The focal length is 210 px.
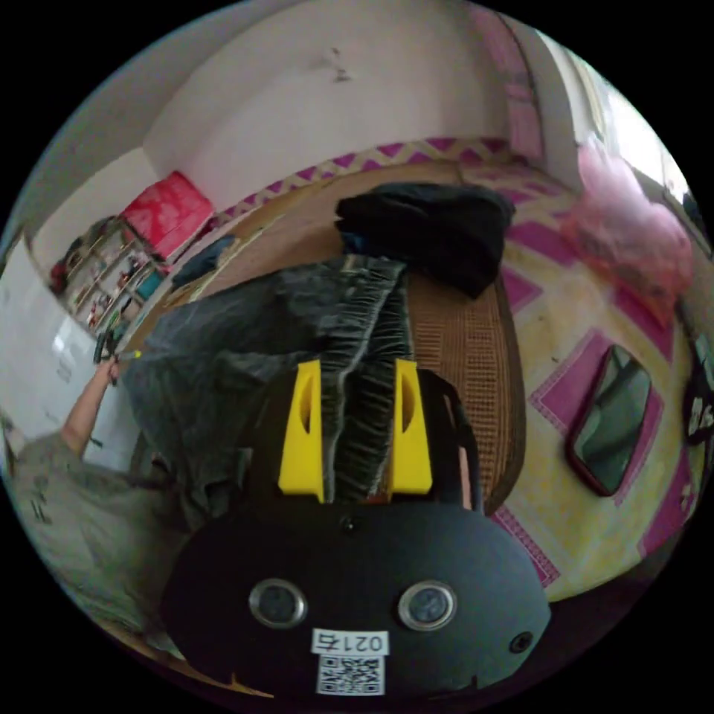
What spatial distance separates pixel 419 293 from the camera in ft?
1.060

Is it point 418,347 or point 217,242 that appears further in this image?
point 217,242

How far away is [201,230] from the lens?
78.81 inches

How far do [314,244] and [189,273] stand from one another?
688mm

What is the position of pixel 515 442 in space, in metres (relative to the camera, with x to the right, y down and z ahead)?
(0.163, 0.083, 0.176)

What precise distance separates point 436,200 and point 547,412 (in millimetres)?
344

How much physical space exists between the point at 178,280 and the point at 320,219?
2.481ft

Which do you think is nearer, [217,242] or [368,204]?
[368,204]

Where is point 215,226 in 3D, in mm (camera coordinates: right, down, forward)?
(-1989, -1885, 2140)

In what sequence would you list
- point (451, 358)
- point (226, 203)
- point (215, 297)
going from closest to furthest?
point (451, 358), point (215, 297), point (226, 203)

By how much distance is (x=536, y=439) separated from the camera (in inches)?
6.69

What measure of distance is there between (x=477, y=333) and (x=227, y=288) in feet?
2.217

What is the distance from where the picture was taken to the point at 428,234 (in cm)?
28.6

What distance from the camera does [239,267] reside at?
659 millimetres

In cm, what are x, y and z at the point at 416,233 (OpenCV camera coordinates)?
(9.1, -20.8, 29.4)

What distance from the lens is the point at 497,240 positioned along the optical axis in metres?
0.256

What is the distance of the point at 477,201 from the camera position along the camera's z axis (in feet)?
0.826

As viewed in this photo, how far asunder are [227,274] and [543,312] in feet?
3.038

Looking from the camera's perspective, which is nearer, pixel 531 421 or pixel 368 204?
pixel 531 421

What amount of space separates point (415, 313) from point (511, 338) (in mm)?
141

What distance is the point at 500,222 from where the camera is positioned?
25.5 centimetres

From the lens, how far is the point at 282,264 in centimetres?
53.1

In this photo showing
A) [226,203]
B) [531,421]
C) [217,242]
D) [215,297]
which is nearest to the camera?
[531,421]
